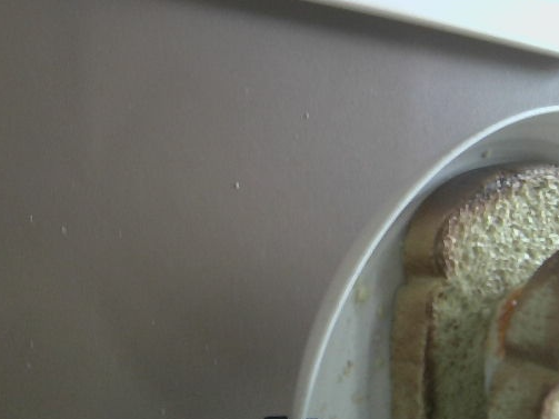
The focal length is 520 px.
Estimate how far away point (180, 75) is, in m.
0.246
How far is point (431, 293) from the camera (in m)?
0.160
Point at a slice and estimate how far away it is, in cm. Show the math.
Position in the image: (486, 229)
Edge pixels: (392, 408), (548, 165)
Size in the image = √((548 − 392)² + (408 − 165)²) = 289 px
True size ≈ 9.9 cm
Depth = focal length × true size ÷ size in the image = 520 × 9.9 ÷ 289 = 17.8 cm
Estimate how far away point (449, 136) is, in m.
0.309
